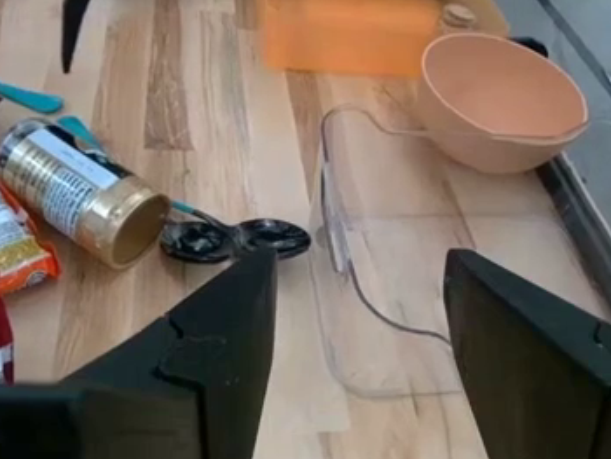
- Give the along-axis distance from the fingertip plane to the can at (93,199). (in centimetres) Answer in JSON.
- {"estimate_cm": 23.3}
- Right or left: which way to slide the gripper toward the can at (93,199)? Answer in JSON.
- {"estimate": "left"}
